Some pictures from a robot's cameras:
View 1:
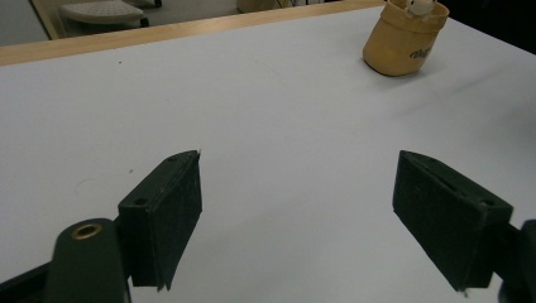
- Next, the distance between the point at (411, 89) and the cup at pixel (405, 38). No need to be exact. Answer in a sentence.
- The Euclidean distance from the point at (411, 89) to the cup at pixel (405, 38) measures 6 cm.
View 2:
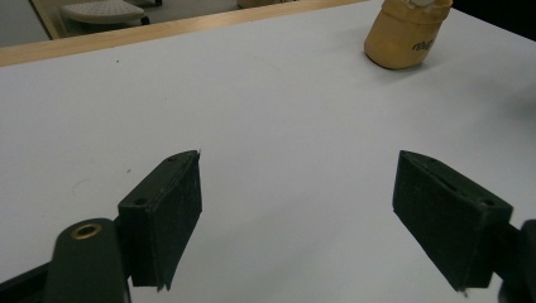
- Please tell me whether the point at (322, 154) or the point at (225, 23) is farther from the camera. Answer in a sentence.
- In terms of distance to the camera, between the point at (322, 154) and the point at (225, 23) the larger belongs to the point at (225, 23).
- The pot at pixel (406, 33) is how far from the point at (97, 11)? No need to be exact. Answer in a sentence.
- The pot at pixel (406, 33) lies at a distance from the point at (97, 11) of about 173 cm.
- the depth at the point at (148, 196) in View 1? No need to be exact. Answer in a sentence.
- From where the picture was taken, the point at (148, 196) in View 1 is about 7 cm away.
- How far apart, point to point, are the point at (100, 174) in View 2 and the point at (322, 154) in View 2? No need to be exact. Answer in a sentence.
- The point at (322, 154) in View 2 lies at a distance from the point at (100, 174) in View 2 of about 18 cm.
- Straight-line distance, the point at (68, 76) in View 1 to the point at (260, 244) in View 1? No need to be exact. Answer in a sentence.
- The segment joining the point at (68, 76) in View 1 and the point at (260, 244) in View 1 has a length of 28 cm.
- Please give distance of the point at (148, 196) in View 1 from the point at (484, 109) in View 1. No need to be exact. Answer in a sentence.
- The point at (148, 196) in View 1 and the point at (484, 109) in View 1 are 39 cm apart.
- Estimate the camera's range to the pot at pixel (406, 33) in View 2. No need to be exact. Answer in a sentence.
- The z-distance from the camera to the pot at pixel (406, 33) in View 2 is 32 cm.
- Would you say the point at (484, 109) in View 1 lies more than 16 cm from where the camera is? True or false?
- True
